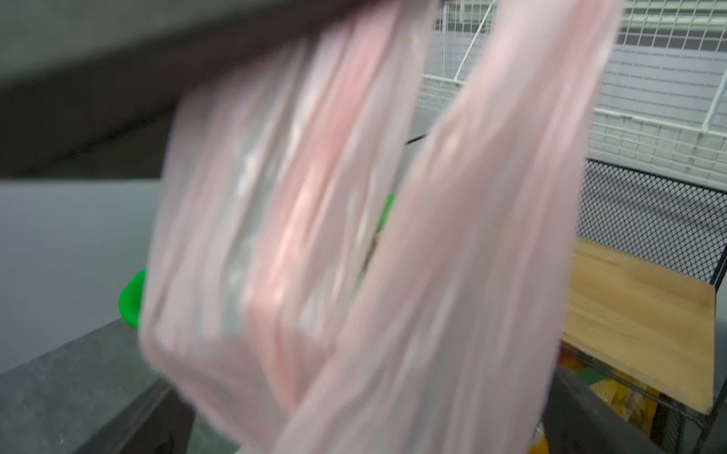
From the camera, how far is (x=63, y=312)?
0.520 m

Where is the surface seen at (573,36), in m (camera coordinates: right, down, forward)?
(0.028, -0.024, 0.046)

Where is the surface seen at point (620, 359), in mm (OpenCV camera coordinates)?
(187, 89, 281)

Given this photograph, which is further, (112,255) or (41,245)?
(112,255)

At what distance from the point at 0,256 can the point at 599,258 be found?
68.1 centimetres

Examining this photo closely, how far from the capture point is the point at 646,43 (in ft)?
1.284

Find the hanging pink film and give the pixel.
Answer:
(346, 258)

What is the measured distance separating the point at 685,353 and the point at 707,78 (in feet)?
0.911

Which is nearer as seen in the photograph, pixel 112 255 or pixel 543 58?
pixel 543 58

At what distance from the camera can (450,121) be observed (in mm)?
47

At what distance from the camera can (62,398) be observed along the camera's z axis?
453 millimetres

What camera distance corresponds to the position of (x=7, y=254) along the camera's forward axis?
45.8cm

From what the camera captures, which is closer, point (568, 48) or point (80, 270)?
point (568, 48)

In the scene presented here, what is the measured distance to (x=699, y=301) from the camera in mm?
328

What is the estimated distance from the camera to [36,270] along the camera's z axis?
1.588ft

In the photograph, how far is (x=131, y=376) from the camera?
1.561 feet

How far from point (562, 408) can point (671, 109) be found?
467 millimetres

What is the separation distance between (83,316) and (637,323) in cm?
65.7
